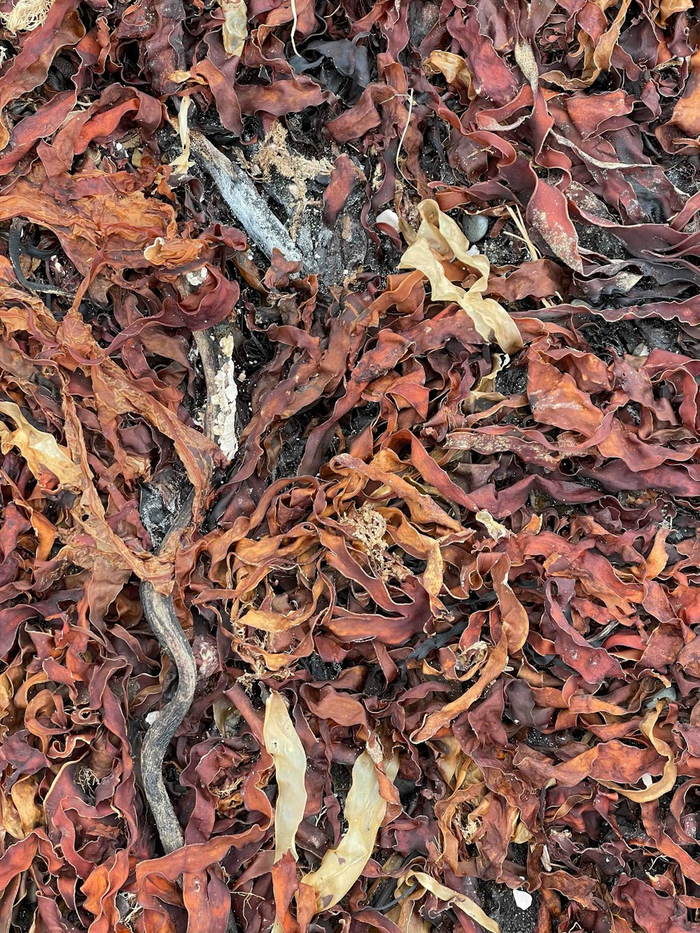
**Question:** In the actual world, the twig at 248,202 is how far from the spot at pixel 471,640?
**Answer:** Around 12.5 inches, point to point.

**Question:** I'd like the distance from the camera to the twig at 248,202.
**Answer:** 25.4 inches or so.

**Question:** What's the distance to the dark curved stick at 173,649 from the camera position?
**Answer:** It's roughly 24.0 inches from the lens.

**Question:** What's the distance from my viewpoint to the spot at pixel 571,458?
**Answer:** The camera is 24.7 inches from the spot at pixel 571,458.

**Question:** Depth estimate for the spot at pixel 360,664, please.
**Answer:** Roughly 24.7 inches.

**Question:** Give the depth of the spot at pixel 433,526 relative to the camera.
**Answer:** Maybe 24.2 inches.

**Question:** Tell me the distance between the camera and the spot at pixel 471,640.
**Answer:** Somewhere near 23.9 inches.

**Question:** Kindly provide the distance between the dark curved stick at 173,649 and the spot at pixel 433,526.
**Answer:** Around 7.0 inches, point to point.

